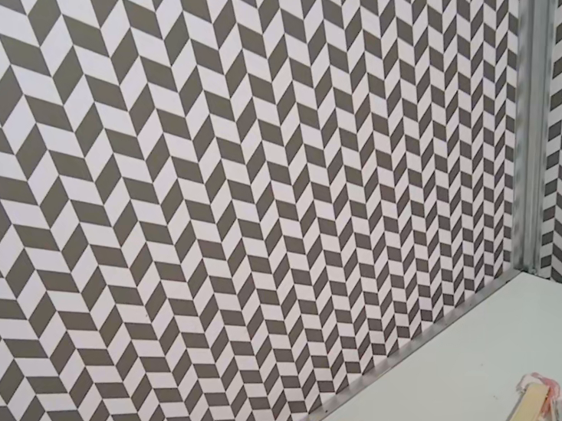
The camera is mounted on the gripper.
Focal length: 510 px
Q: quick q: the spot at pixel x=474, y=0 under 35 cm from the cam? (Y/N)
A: N.
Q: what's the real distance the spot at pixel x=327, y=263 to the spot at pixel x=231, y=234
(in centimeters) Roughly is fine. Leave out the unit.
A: 15
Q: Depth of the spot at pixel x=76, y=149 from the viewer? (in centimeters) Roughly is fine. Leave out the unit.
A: 44
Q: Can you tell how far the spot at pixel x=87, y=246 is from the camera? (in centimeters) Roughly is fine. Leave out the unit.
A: 45
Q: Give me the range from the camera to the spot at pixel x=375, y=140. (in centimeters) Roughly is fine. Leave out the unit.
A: 65
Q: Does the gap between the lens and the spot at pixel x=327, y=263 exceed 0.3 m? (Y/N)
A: Y.
